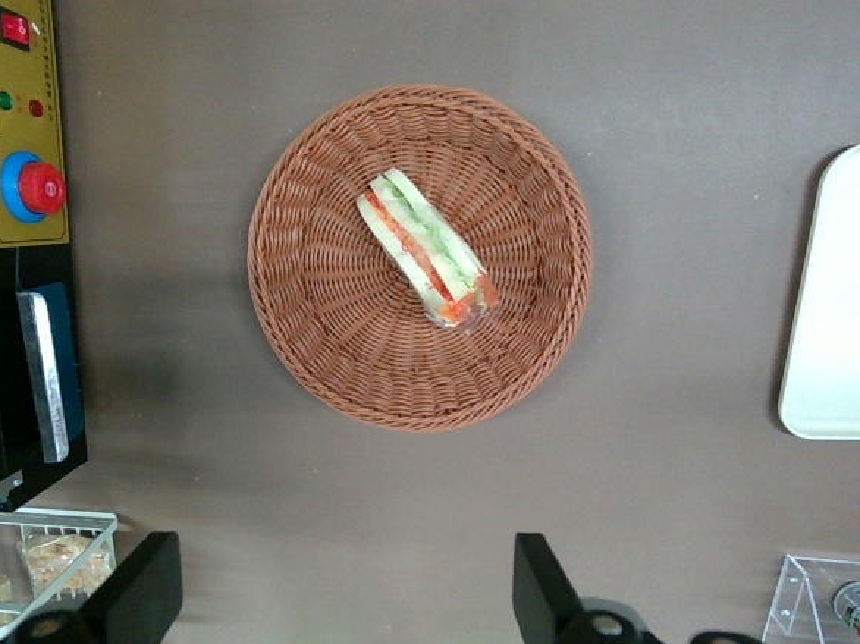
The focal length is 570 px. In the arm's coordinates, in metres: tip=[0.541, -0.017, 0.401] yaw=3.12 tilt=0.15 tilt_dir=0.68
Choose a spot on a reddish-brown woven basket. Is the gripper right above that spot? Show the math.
Reddish-brown woven basket: at (342, 319)
Going straight down, the gripper lands at: (424, 311)
Gap right in the picture: about -0.078 m
Gap up in the picture: about -0.010 m
Picture right, in the arm's axes = (cos(yaw), sin(yaw)) = (cos(3.12), sin(3.12)) = (-1.000, 0.022)
Picture up, in the arm's axes = (-sin(yaw), cos(yaw)) = (-0.022, -1.000)
Move = gap right * picture right + gap up * picture up = -0.078 * (-1.000, 0.022) + (-0.010) * (-0.022, -1.000) = (0.078, 0.008) m
Target = tip + move = (0.541, -0.017) + (0.078, 0.008) = (0.619, -0.009) m
Length of the move = sqrt(0.078^2 + 0.008^2) = 0.078 m
Lined up (within 0.02 m)? 0.078 >= 0.02, so no
